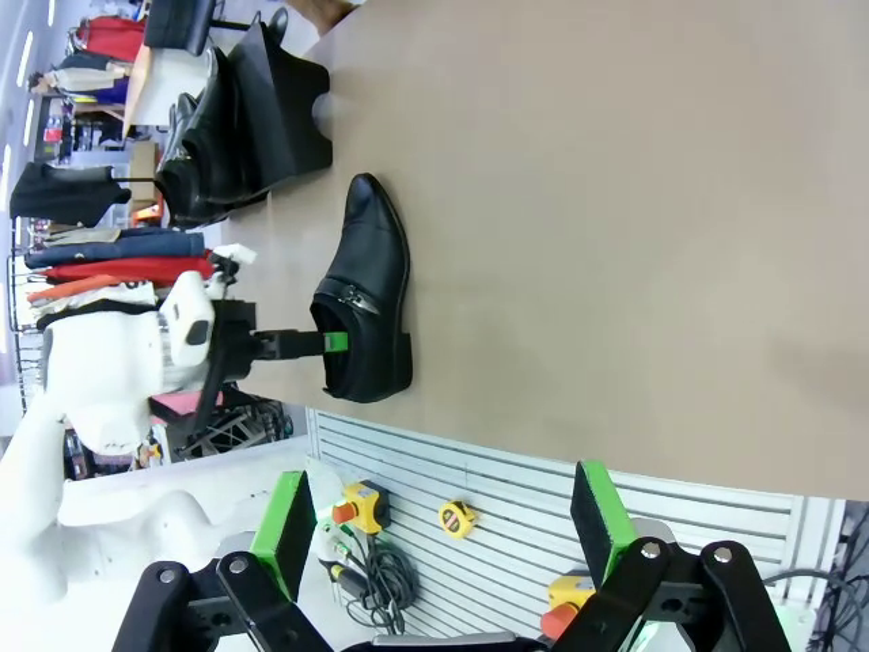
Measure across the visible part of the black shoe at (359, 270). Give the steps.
Actual size ≈ 27.4 cm
Edge pixels: (357, 175), (363, 401)
Size in pixels = sqrt((363 - 357)^2 + (401 - 175)^2) = 226 px
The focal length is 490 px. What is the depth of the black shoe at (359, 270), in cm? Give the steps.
Depth = focal length * actual size / size in pixels = 490 * 27.4 / 226 = 59.4 cm
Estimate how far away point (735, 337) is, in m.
0.31
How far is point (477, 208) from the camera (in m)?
0.48
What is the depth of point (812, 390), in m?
0.27
